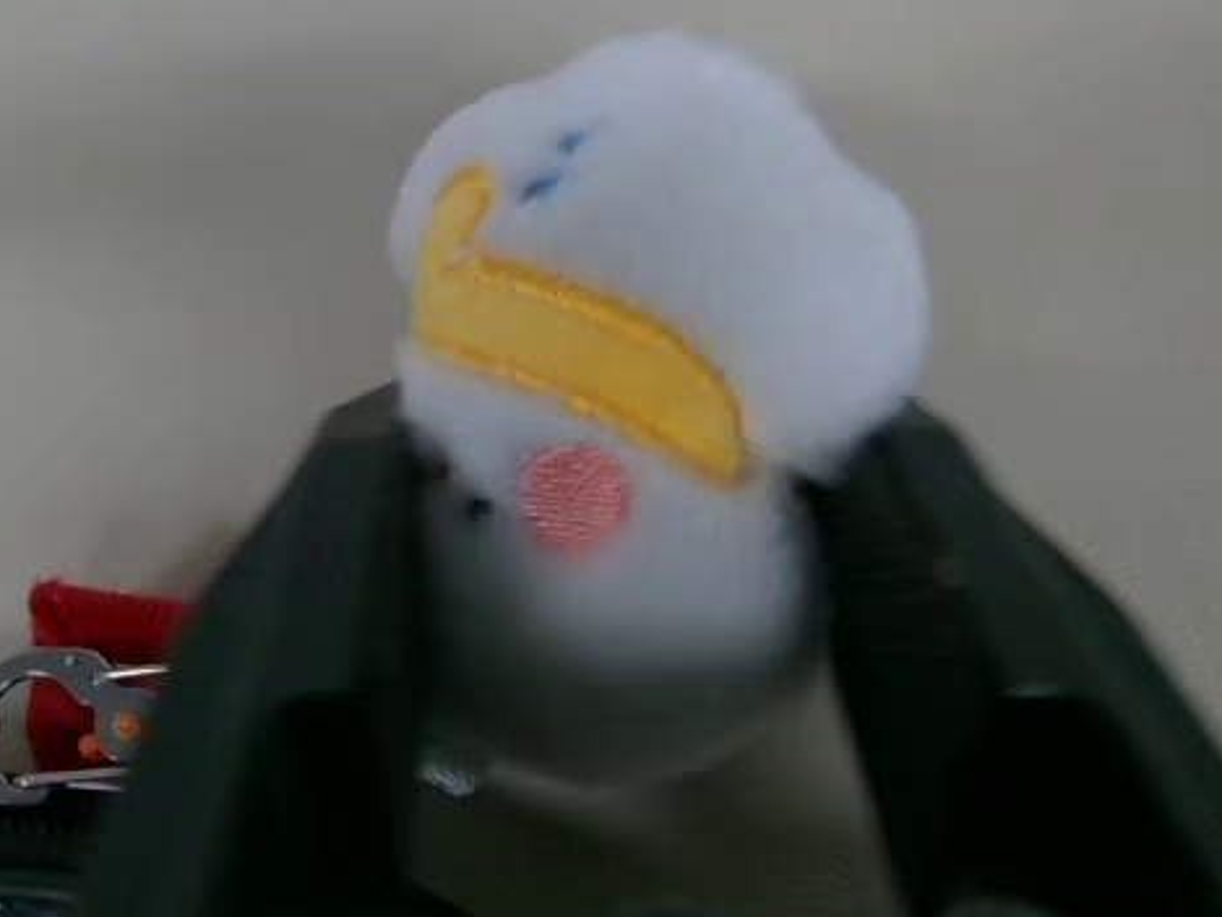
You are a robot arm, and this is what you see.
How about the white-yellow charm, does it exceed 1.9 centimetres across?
yep

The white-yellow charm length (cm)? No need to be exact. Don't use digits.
six centimetres

